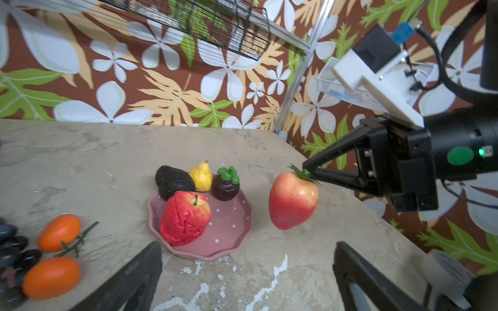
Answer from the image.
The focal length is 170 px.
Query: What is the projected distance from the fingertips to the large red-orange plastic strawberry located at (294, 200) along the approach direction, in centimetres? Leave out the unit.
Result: 10.0
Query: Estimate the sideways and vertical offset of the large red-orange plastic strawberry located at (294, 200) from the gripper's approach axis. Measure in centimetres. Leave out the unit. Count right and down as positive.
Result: +5.7, +5.2
